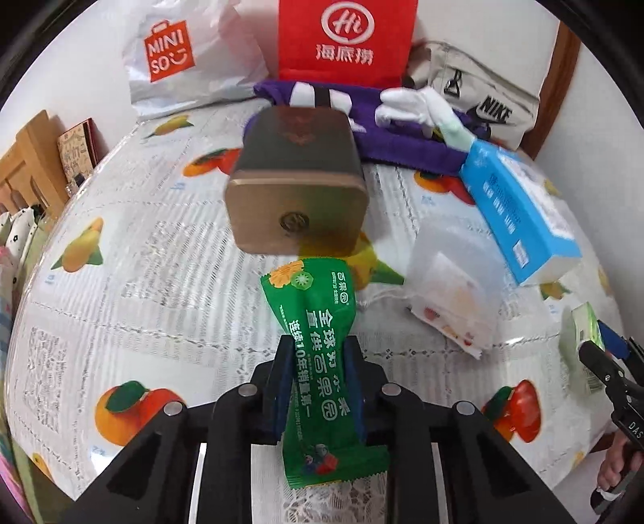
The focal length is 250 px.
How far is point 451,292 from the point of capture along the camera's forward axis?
0.542ft

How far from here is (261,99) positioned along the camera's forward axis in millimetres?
334

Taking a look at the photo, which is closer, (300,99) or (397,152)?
(397,152)

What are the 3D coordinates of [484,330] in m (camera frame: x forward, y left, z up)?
(0.148, -0.121, -0.037)

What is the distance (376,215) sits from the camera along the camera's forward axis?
200mm

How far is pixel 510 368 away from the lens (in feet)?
0.446

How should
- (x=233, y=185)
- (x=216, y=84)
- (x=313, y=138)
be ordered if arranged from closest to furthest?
(x=233, y=185)
(x=313, y=138)
(x=216, y=84)

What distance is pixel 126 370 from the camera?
0.113m

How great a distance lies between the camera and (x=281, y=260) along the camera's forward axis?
167 millimetres

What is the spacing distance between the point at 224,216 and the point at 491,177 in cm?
25.8

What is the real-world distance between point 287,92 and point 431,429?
0.365 meters

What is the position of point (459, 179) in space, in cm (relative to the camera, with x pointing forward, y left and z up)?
(24.8, -17.2, 12.1)

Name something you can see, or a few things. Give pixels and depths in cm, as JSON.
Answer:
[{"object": "dark green snack packet", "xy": [322, 363], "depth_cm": 11.3}]

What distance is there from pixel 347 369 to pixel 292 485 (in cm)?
6.4

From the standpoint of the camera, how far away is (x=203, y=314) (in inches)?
5.49

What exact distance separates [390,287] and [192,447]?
0.146 metres

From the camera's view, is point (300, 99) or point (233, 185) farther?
point (300, 99)

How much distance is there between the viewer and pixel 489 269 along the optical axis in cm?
18.2
